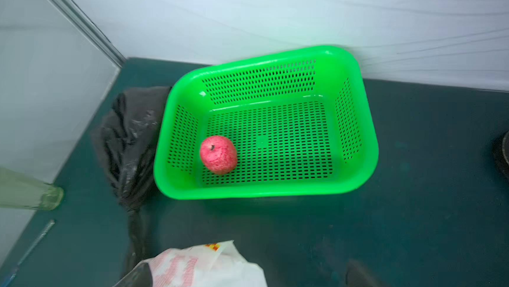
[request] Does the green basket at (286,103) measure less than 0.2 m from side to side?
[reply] no
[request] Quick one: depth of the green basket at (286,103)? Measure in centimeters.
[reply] I'd say 46.6 cm.
